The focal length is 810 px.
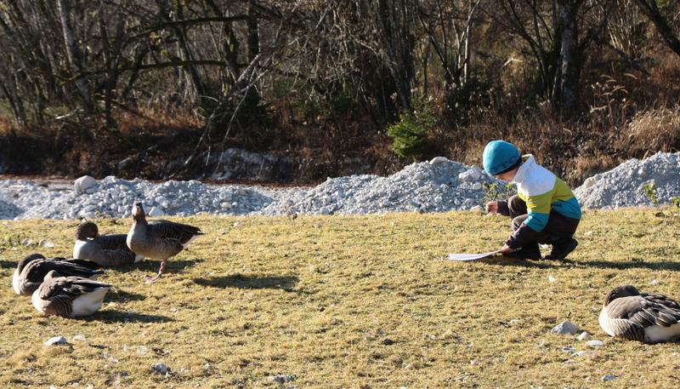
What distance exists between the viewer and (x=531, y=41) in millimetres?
22906

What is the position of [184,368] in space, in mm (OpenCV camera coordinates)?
(-1269, 1419, 6605)

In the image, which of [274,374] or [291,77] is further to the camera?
[291,77]

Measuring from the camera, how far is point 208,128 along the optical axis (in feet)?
74.6

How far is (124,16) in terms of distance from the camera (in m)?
24.6

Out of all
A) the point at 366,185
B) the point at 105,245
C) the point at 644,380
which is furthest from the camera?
the point at 366,185

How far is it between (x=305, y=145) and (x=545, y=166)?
7479 millimetres

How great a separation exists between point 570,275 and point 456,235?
2.73m

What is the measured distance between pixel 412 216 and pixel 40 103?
59.1 feet

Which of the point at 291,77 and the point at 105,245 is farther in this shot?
the point at 291,77

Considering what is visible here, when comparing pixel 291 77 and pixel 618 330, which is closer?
pixel 618 330

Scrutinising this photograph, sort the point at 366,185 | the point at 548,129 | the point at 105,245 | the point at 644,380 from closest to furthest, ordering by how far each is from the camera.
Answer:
the point at 644,380 → the point at 105,245 → the point at 366,185 → the point at 548,129

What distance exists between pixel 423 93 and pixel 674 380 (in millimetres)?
18729

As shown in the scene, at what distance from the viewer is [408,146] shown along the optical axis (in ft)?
69.9

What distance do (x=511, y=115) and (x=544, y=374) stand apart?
56.4ft

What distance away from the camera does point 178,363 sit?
6715mm

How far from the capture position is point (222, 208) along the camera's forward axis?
1691 centimetres

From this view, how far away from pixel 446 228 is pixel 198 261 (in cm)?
371

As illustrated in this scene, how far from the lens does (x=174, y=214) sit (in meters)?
16.7

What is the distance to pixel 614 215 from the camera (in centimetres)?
1222

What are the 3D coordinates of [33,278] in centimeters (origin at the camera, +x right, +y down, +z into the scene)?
(-338, 93, 890)

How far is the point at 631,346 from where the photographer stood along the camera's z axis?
658 centimetres

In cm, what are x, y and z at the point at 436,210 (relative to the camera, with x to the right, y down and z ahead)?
(176, 29, 1471)
